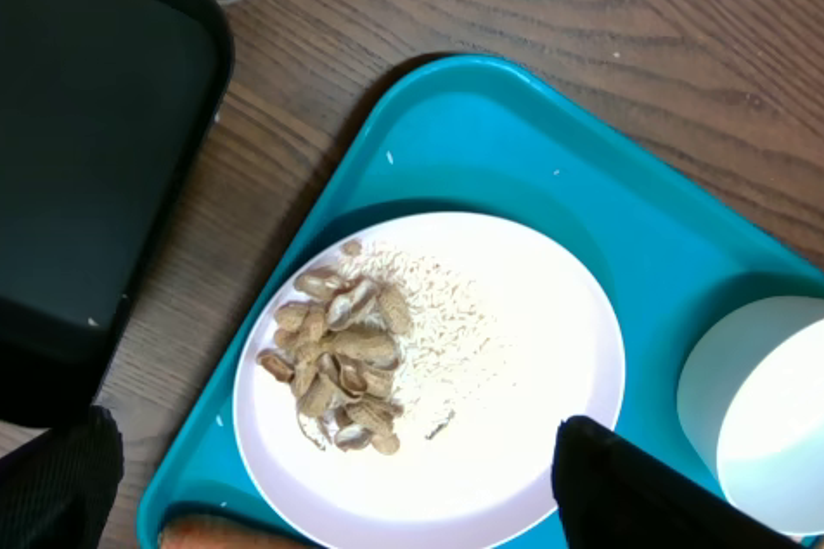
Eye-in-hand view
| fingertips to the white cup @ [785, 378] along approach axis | 16 centimetres |
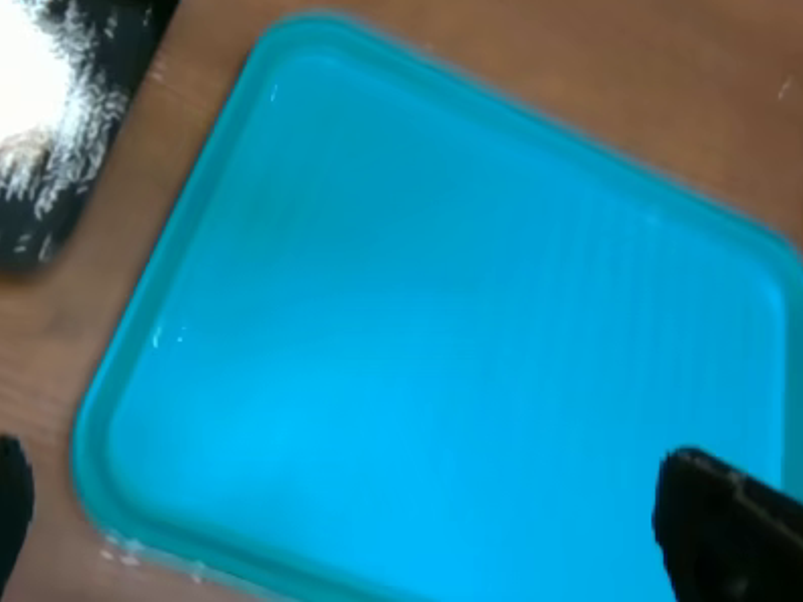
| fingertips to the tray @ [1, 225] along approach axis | 21 centimetres |
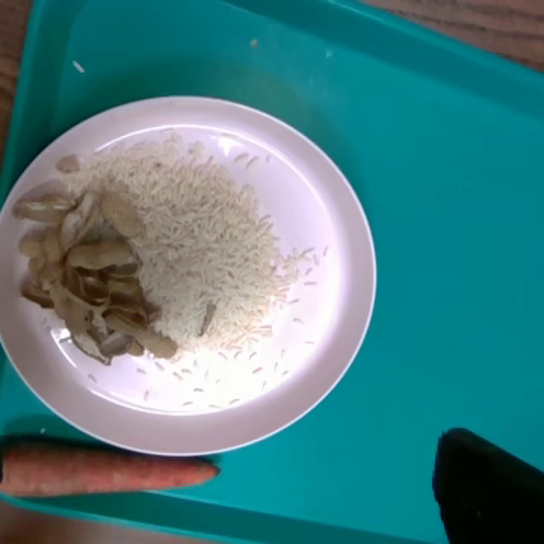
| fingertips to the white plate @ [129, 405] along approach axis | 14 centimetres |
